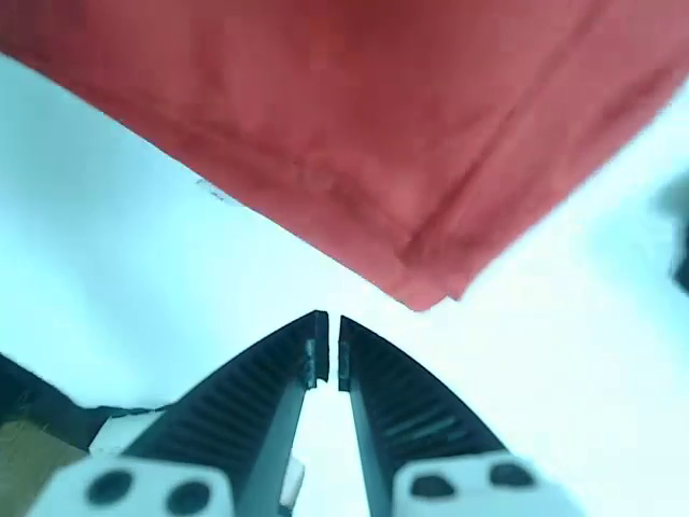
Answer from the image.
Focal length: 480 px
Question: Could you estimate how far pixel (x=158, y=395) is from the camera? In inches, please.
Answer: ~9.6 inches.

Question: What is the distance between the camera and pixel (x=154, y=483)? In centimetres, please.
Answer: ~7.3 centimetres.

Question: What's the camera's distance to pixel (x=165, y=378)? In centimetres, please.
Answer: ~23.6 centimetres.

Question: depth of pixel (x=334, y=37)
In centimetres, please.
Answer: ~14.2 centimetres.

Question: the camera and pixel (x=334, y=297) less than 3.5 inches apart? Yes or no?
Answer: No.

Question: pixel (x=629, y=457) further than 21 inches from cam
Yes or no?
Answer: No.

